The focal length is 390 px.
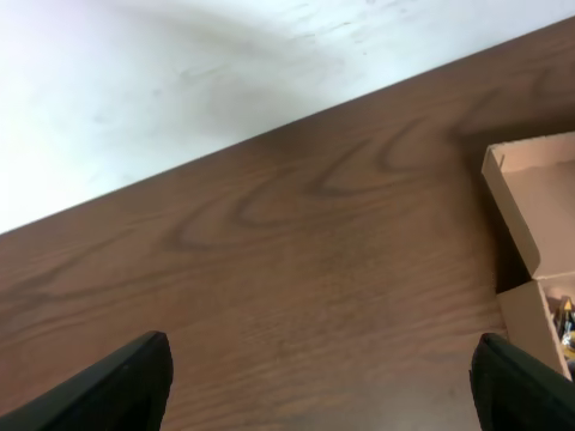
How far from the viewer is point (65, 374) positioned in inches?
19.03

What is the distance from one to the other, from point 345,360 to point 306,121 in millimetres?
318

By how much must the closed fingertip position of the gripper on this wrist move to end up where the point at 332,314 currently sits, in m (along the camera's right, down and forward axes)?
(0.047, 0.083, 0.361)

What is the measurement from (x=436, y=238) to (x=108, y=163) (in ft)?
1.357

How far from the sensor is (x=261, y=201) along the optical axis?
51.6 cm

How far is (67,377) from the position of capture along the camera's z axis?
1.581 feet

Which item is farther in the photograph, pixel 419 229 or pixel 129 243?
pixel 129 243

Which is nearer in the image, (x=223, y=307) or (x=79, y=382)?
(x=79, y=382)

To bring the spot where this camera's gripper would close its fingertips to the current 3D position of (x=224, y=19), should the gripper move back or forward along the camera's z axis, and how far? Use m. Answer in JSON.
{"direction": "forward", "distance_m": 0.271}

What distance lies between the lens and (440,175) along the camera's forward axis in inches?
19.26

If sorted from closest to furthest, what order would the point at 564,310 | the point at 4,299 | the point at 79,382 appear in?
the point at 79,382, the point at 564,310, the point at 4,299

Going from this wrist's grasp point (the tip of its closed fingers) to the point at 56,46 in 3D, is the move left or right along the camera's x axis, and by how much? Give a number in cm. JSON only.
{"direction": "left", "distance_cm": 19.8}

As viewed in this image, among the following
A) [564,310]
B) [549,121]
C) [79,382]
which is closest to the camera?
[79,382]

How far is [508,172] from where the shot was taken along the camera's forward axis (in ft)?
1.361

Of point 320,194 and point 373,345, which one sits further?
point 320,194

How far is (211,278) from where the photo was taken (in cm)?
49.3

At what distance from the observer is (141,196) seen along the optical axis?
54.4cm

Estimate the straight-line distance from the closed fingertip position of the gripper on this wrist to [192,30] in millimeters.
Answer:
352

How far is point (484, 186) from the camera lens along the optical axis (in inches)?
18.71

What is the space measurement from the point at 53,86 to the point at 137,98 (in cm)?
7.4

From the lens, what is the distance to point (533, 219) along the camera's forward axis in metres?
0.383

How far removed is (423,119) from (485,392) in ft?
1.599

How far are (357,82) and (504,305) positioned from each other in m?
0.333

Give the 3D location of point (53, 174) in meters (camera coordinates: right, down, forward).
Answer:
(-0.275, -0.049, 0.479)

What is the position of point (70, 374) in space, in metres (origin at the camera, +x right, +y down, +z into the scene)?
(-0.259, 0.190, 0.483)

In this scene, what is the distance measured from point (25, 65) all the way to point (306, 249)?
330 mm

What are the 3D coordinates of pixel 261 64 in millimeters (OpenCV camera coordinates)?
(-28, -167, 432)
